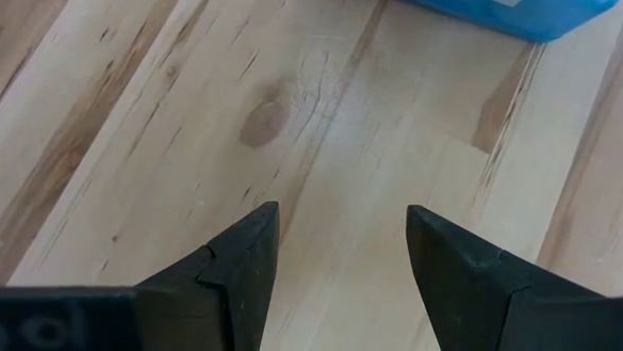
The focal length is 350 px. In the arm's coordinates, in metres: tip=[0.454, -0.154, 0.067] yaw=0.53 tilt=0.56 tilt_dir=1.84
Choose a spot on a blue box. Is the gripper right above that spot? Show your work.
Blue box: at (533, 2)
Where the gripper would land: (320, 223)
Gap right in the picture: about 0.095 m
Gap up in the picture: about 0.099 m
Picture right, in the arm's axes = (cos(yaw), sin(yaw)) = (cos(0.53), sin(0.53)) = (0.863, 0.506)
Picture up, in the arm's axes = (-sin(yaw), cos(yaw)) = (-0.506, 0.863)
Move = gap right * picture right + gap up * picture up = 0.095 * (0.863, 0.506) + 0.099 * (-0.506, 0.863) = (0.032, 0.134) m
Target = tip + move = (0.454, -0.154) + (0.032, 0.134) = (0.486, -0.020) m
Distance to move = sqrt(0.032^2 + 0.134^2) = 0.138 m
Lined up (within 0.02 m)? 0.138 >= 0.02, so no
